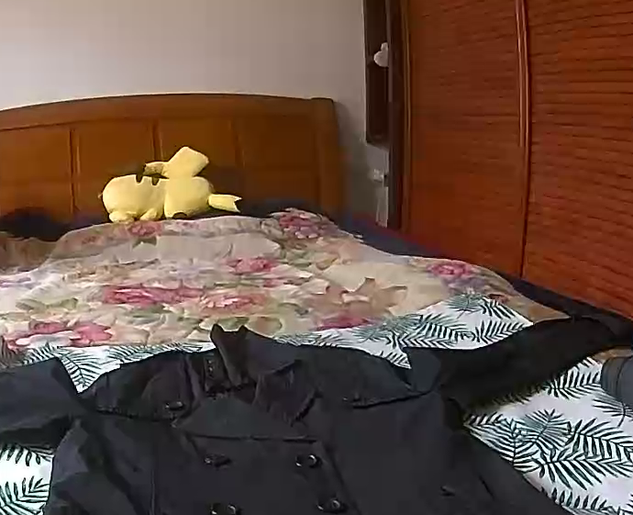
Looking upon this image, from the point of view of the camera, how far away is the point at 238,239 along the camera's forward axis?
5.679 feet

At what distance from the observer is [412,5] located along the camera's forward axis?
6.044ft

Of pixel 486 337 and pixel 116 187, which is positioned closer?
pixel 486 337

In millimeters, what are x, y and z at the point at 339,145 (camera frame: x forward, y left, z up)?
(2292, -107, 459)

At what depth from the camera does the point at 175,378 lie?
2.301ft

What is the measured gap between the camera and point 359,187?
2.426m

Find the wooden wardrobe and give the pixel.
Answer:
(603,85)

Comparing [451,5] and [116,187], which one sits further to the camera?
[116,187]

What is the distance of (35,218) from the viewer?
1.689m

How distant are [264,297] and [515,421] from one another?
2.171 feet

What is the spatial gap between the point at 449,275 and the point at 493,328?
0.911ft

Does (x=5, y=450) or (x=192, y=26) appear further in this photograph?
(x=192, y=26)

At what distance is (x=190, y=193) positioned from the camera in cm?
188.9

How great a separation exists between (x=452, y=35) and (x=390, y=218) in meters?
0.712

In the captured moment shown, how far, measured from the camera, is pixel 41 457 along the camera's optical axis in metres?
0.502

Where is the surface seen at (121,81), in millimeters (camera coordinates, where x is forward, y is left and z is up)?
(2018, 707, 705)

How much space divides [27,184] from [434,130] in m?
1.424

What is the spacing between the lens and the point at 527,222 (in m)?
1.378
